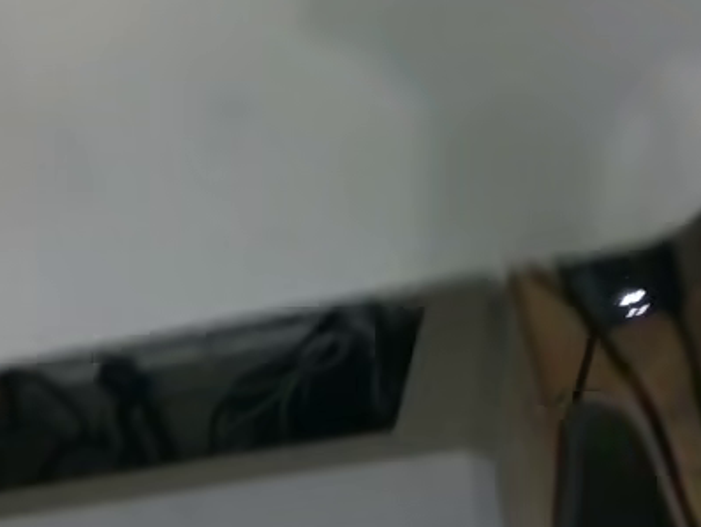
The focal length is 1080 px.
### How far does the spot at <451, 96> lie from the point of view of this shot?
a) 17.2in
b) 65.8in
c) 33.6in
a

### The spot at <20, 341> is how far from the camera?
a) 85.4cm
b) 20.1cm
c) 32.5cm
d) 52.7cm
d

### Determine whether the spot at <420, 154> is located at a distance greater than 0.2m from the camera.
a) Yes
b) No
a

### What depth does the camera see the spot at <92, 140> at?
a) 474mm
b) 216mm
a

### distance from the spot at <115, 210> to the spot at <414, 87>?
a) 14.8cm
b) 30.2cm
a

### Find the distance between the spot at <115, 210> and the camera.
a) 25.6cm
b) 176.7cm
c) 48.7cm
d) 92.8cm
c

